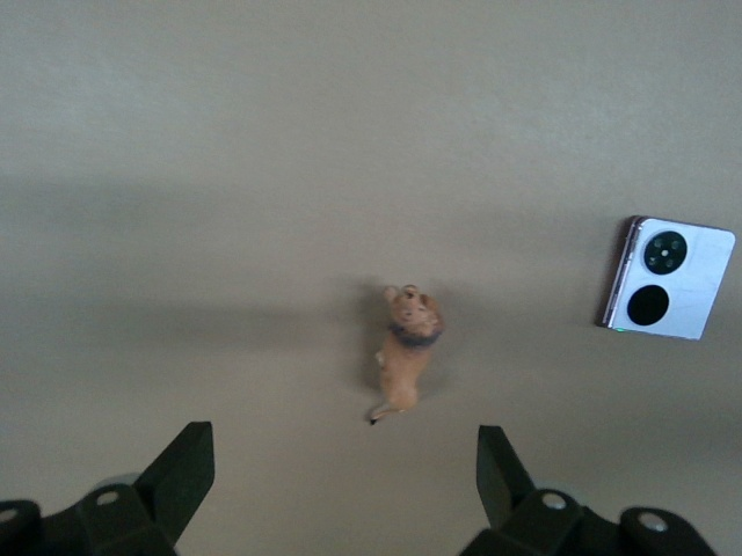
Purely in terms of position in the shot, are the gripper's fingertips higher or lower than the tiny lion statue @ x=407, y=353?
lower
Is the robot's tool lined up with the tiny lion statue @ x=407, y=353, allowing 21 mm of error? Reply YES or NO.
NO
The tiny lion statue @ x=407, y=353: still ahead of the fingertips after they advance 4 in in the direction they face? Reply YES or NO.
YES
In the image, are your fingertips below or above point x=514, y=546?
above
